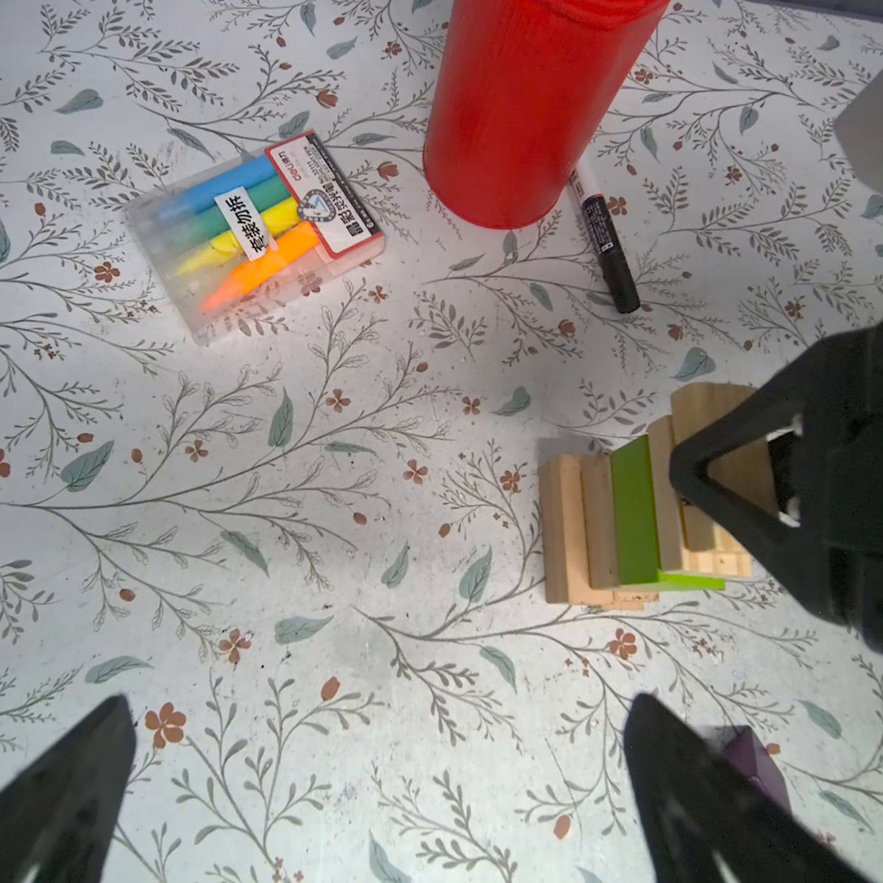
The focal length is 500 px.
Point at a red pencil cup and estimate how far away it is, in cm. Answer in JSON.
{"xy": [536, 62], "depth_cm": 25.4}
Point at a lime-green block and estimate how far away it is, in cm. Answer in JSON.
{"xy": [635, 510], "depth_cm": 22.1}
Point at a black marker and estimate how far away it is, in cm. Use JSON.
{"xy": [591, 200], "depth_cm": 35.2}
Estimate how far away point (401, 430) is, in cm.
30.5
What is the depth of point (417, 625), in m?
0.273
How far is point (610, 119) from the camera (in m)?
0.395
